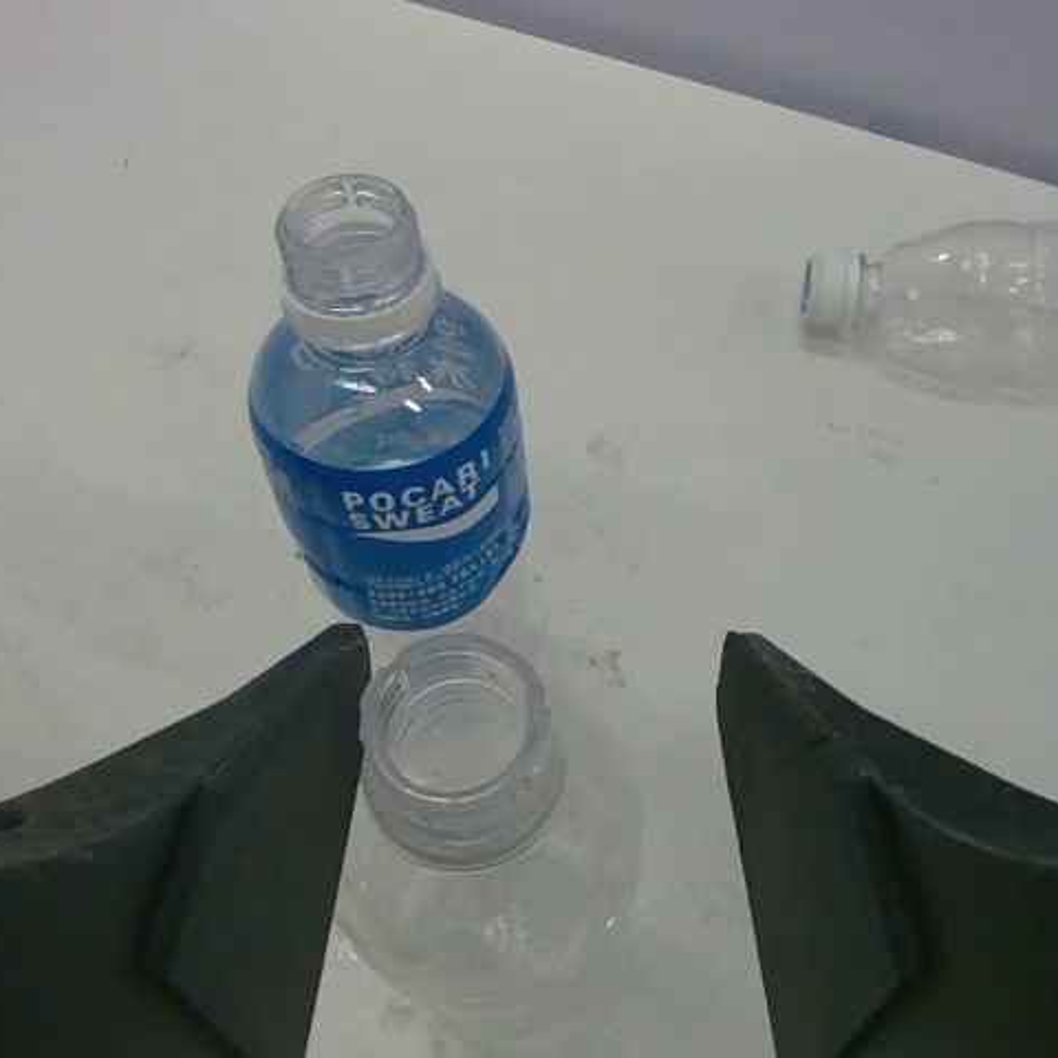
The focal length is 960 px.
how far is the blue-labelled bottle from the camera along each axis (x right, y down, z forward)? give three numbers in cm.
(-3.7, -3.0, 19.8)
